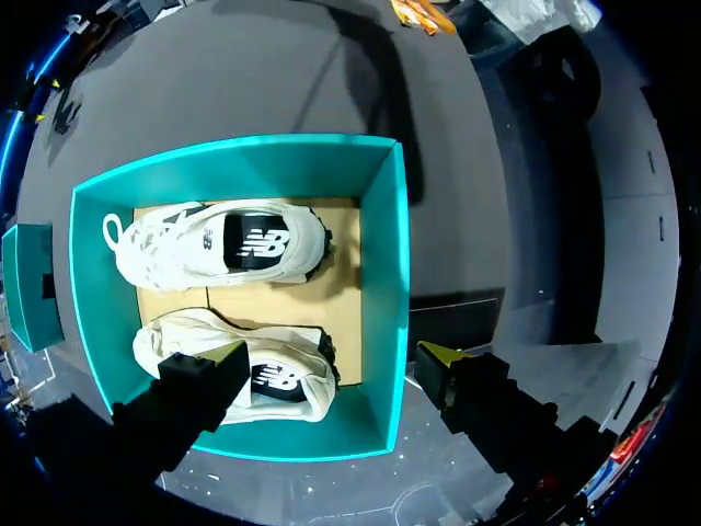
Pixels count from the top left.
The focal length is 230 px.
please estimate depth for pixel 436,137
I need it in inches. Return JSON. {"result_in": 12.3}
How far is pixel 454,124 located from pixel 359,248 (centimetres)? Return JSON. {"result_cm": 28.0}
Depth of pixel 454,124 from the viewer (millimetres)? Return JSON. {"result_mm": 317}
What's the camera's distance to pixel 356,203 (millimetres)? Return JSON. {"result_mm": 296}
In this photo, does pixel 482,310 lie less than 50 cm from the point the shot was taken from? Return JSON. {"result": true}
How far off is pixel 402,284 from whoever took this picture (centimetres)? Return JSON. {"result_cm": 17.2}
